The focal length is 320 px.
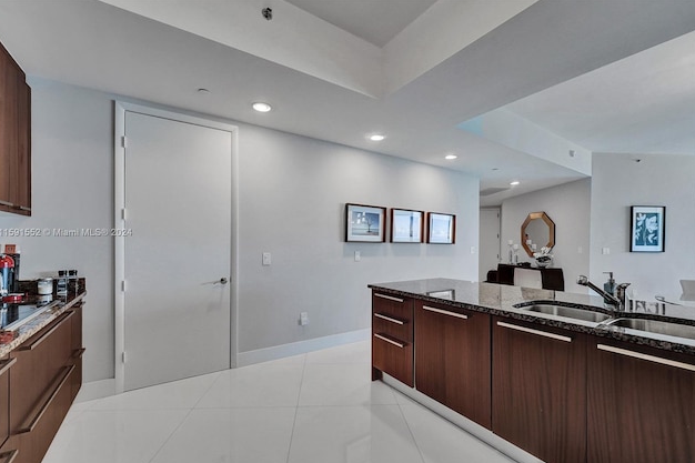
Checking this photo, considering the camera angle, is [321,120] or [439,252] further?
[439,252]

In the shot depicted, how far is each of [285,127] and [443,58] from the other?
176 cm

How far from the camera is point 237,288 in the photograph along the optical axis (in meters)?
3.10

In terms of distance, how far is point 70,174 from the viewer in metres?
2.40

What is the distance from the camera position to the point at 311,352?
3.55 m

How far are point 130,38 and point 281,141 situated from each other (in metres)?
1.68

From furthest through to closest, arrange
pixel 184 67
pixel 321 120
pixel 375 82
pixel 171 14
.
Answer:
1. pixel 321 120
2. pixel 375 82
3. pixel 184 67
4. pixel 171 14

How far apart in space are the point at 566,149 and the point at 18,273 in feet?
21.4

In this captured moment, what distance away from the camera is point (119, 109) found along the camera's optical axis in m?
2.56

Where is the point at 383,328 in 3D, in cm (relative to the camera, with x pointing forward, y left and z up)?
(271, -31, -82)

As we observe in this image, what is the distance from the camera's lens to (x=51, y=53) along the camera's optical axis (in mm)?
1996

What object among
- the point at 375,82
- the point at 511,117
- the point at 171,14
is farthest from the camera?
the point at 511,117

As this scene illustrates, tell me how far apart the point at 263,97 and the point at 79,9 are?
1182 millimetres

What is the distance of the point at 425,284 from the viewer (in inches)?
111

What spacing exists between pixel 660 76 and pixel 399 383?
371 cm

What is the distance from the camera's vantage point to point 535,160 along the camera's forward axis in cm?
445

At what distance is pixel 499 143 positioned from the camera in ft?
12.3

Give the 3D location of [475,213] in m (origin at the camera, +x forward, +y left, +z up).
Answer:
(5.43, -2.18, 0.30)

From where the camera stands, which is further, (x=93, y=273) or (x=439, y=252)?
(x=439, y=252)

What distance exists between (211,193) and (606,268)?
670 centimetres

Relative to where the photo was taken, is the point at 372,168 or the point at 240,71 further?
the point at 372,168

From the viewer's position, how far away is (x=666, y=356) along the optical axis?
1239 mm

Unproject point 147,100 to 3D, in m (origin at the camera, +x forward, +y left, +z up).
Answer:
(2.68, 1.69, 1.10)
